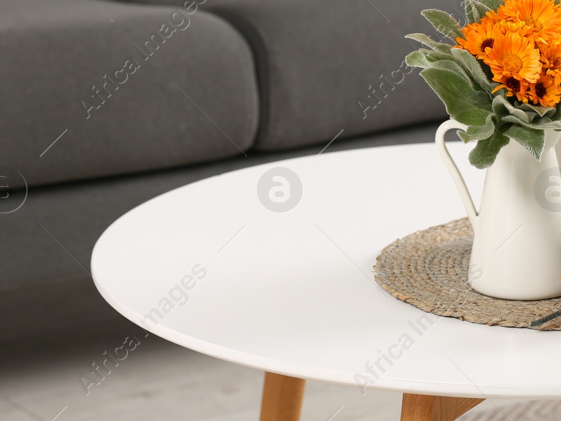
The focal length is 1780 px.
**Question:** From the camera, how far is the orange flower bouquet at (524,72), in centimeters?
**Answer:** 145.5 cm

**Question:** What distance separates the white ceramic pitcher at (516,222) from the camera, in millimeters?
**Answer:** 1538 mm

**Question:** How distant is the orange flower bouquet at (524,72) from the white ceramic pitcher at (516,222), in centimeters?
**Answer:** 15.4 cm

